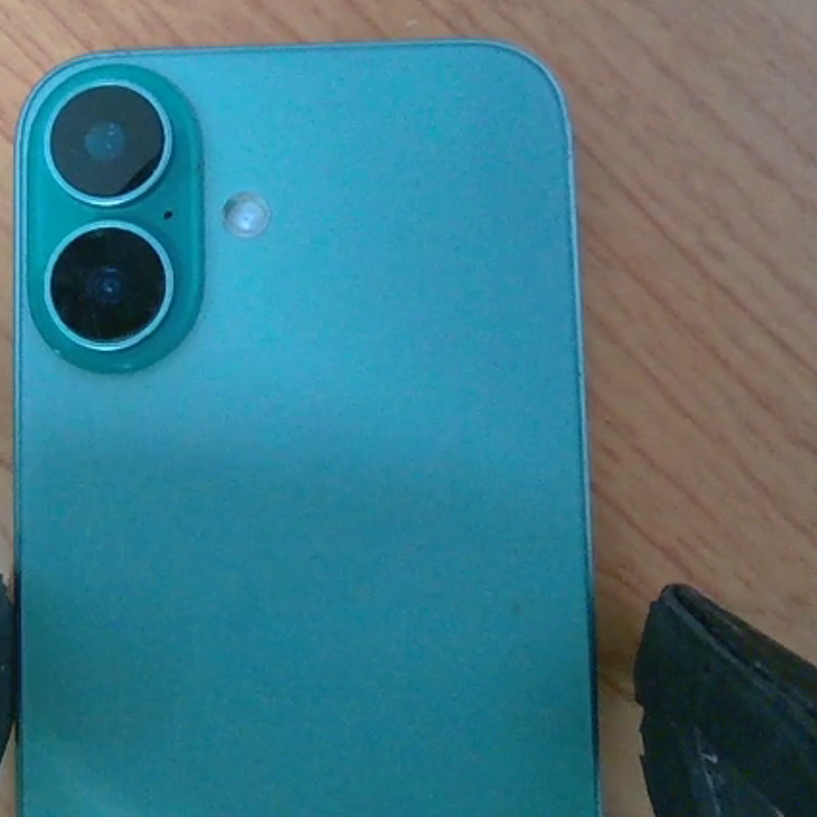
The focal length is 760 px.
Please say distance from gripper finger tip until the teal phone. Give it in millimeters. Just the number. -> 21
